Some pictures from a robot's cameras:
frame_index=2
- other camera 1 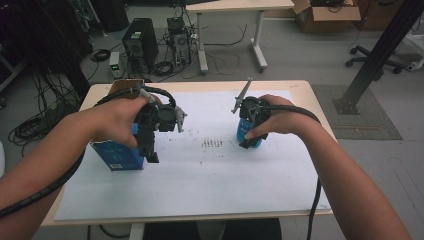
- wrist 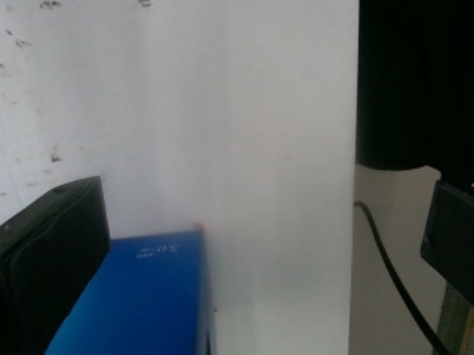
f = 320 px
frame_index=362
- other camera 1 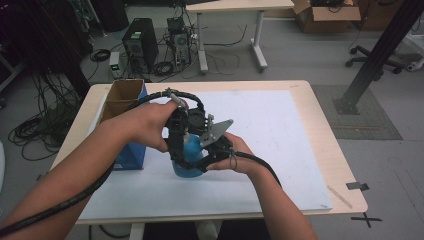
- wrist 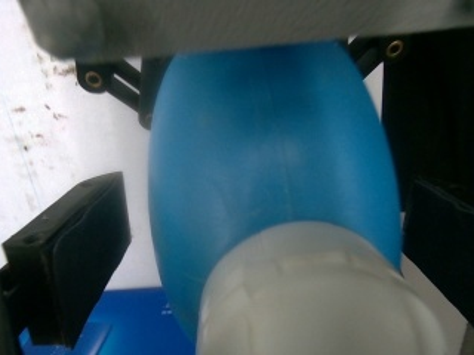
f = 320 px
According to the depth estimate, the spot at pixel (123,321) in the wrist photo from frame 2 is 20 centimeters from the camera.
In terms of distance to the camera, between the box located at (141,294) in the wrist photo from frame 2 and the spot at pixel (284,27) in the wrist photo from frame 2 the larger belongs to the spot at pixel (284,27) in the wrist photo from frame 2.
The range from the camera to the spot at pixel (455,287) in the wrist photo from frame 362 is 8 centimeters.
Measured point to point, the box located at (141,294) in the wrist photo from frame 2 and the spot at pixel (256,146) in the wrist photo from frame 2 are 15 centimeters apart.
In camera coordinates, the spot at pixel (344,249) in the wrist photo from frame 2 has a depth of 32 centimeters.
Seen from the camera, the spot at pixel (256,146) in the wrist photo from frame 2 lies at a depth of 28 centimeters.
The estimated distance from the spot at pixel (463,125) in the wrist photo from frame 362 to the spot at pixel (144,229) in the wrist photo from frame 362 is 34 centimeters.
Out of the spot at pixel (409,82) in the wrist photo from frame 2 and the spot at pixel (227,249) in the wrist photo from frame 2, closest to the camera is the spot at pixel (227,249) in the wrist photo from frame 2.
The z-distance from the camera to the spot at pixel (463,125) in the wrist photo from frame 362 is 34 centimeters.
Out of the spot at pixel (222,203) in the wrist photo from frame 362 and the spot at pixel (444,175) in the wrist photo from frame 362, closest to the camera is the spot at pixel (222,203) in the wrist photo from frame 362.
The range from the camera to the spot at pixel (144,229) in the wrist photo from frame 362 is 29 centimeters.
